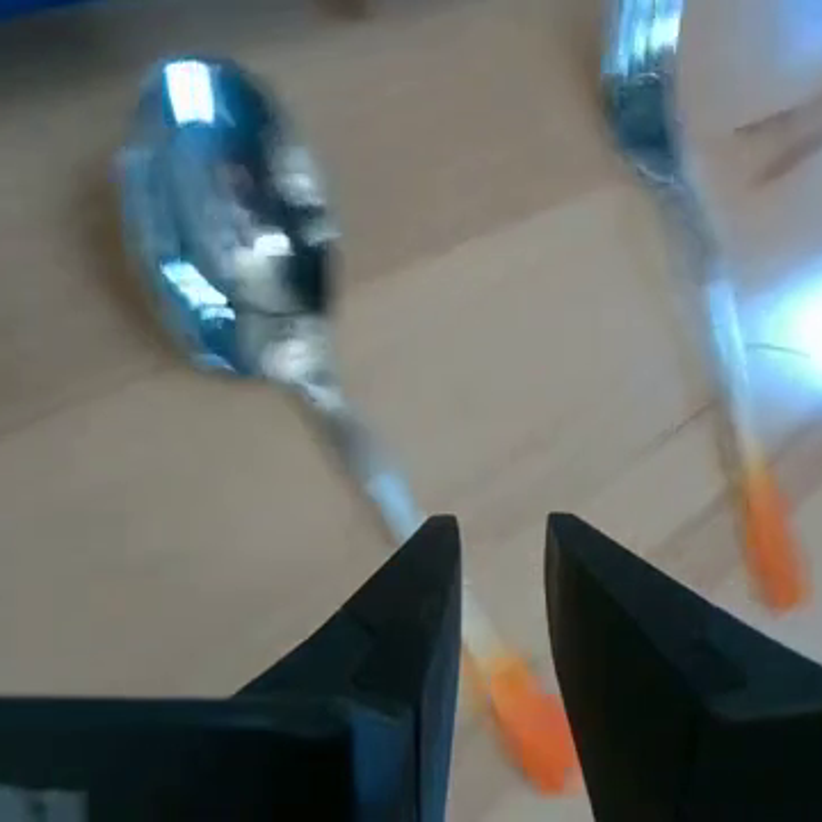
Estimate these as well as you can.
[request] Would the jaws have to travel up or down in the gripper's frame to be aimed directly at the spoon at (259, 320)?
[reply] up
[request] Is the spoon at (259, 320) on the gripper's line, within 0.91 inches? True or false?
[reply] false
